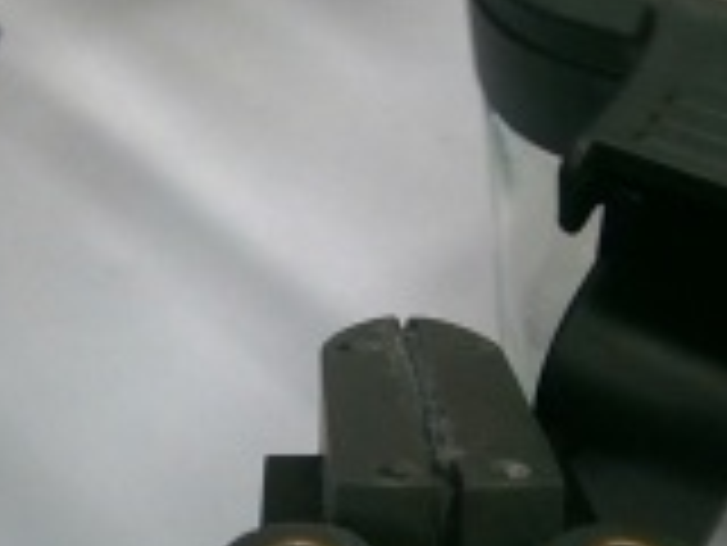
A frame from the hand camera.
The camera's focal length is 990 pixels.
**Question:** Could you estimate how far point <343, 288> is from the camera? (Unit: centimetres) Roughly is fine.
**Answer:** 18 centimeters.

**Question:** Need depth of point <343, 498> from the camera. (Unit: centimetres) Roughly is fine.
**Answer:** 8 centimeters.

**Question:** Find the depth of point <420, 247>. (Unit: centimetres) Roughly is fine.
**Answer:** 18 centimeters.

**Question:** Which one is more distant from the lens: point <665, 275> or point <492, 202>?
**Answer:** Point <492, 202>.

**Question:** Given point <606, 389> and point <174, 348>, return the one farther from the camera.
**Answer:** Point <174, 348>.

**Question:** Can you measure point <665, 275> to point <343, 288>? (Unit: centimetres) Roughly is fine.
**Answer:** 9 centimeters.

